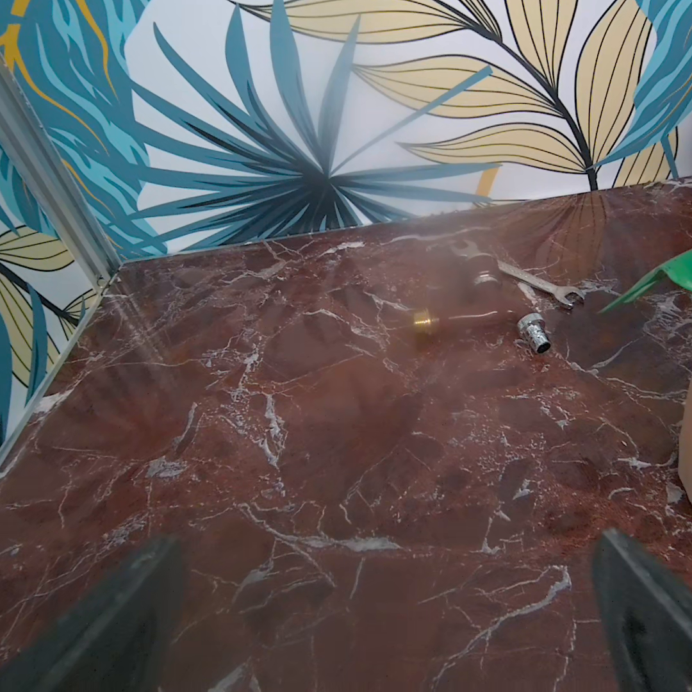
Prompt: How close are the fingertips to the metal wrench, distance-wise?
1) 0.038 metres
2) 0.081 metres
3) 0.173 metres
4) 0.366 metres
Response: 4) 0.366 metres

